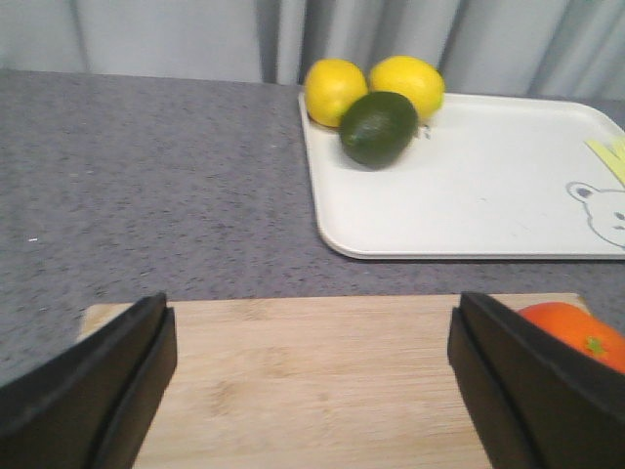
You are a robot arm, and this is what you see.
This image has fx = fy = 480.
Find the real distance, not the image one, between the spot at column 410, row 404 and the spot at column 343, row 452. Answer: Taking depth into account, the spot at column 410, row 404 and the spot at column 343, row 452 are 48 mm apart.
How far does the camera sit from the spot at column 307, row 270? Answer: The spot at column 307, row 270 lies at roughly 353 mm from the camera.
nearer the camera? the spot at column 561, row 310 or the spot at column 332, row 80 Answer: The spot at column 561, row 310 and the spot at column 332, row 80 differ in depth, and the closer of them is the spot at column 561, row 310.
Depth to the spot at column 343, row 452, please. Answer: From the viewpoint of this photo, the spot at column 343, row 452 is 242 mm away.
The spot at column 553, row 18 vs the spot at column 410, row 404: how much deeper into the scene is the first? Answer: Along the viewing axis, the spot at column 553, row 18 lies beyond the spot at column 410, row 404 by 308 mm.
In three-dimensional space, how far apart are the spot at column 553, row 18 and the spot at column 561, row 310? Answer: distance from the spot at column 553, row 18 to the spot at column 561, row 310 is roughly 447 mm
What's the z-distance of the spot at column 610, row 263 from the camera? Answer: The camera sees the spot at column 610, row 263 at a depth of 404 mm.
